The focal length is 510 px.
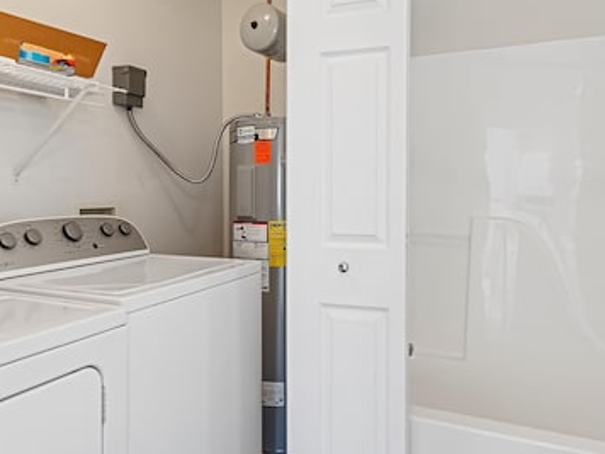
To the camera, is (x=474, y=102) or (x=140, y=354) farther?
(x=474, y=102)

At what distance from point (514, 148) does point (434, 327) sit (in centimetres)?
83

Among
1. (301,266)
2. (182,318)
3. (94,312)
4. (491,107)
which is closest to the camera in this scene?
(94,312)

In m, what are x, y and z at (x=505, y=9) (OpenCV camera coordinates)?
(0.91, -0.98, 2.23)

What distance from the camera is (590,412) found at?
1.95 metres

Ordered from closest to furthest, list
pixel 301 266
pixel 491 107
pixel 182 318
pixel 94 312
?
pixel 94 312 < pixel 182 318 < pixel 301 266 < pixel 491 107

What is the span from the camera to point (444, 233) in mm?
2247

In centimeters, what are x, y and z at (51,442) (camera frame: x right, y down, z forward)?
(-47, 40, 100)

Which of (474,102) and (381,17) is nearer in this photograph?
(381,17)

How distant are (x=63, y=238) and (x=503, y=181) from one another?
5.54 feet

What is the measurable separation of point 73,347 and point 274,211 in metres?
1.22

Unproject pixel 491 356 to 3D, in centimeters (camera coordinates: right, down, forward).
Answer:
(77, 52, 216)

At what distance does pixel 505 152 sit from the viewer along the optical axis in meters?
2.13

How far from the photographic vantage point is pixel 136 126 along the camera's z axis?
86.2 inches

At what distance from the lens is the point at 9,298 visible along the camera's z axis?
122 cm

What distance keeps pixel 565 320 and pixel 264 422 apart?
1306 millimetres

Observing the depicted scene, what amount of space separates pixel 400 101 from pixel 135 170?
1.25 m

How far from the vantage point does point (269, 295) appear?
2216 mm

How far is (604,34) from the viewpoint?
2047 mm

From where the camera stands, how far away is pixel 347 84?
156 centimetres

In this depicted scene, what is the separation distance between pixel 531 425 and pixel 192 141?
1.92 m

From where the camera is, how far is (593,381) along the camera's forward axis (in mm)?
1977

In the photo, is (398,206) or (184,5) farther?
(184,5)
